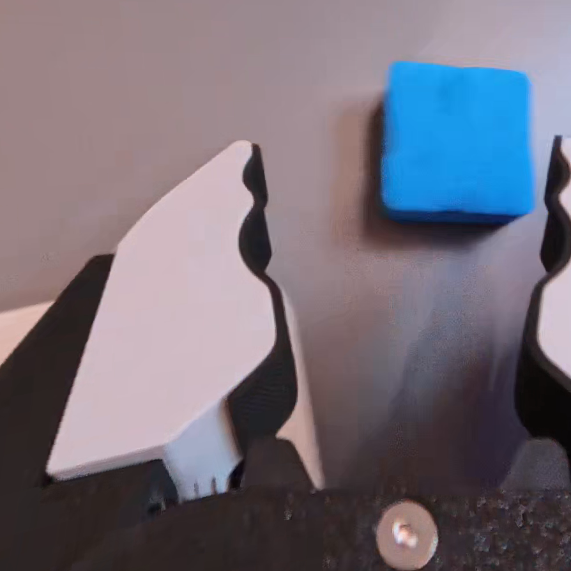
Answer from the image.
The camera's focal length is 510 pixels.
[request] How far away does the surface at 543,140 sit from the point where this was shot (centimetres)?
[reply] Close to 16.9 centimetres.
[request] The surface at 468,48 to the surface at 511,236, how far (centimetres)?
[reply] approx 7.4 centimetres
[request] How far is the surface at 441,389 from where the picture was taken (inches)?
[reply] The surface at 441,389 sits about 6.6 inches away.
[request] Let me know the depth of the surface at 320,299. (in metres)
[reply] It's 0.170 metres away.
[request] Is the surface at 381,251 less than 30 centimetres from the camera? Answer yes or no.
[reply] Yes.
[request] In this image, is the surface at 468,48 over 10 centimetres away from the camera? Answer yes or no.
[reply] Yes.
